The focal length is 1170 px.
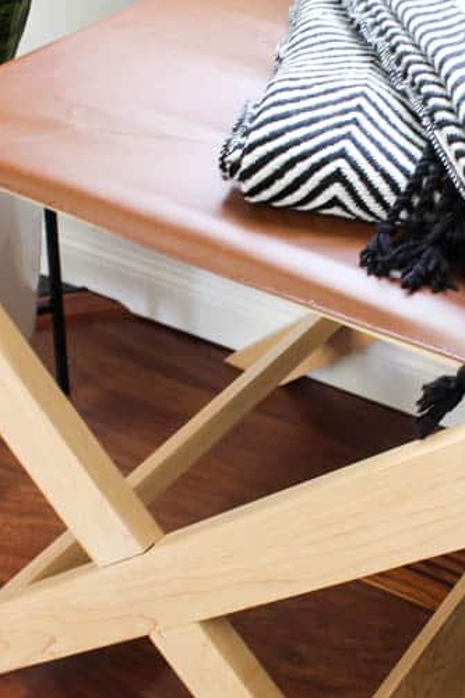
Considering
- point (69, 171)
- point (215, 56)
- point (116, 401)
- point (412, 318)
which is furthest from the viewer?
point (116, 401)

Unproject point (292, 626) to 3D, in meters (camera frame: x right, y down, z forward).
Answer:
(0.06, 0.29, 1.20)

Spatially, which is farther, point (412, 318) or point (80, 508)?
point (80, 508)

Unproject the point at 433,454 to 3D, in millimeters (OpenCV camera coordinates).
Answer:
(111, 58, 642)

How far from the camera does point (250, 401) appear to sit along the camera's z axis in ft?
4.27

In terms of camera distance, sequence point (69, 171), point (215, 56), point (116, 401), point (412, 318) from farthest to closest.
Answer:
point (116, 401), point (215, 56), point (69, 171), point (412, 318)

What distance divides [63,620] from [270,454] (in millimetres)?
463

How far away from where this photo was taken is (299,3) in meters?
1.03

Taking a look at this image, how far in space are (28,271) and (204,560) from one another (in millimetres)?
588

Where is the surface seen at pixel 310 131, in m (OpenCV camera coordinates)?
(0.05, -0.15, 0.78)

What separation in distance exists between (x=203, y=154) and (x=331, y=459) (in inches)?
25.0

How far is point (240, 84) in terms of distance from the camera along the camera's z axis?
97 cm

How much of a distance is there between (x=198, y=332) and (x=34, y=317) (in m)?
0.32

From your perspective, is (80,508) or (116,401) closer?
(80,508)

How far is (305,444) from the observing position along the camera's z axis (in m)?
1.44

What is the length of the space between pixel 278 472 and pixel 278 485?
0.02m

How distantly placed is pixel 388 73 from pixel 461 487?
1.17 feet

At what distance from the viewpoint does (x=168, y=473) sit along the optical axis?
1214mm

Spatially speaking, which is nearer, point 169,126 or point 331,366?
point 169,126

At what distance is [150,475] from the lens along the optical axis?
119cm

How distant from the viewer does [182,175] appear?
844 mm

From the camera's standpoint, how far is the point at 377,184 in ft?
2.52

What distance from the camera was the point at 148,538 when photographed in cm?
88
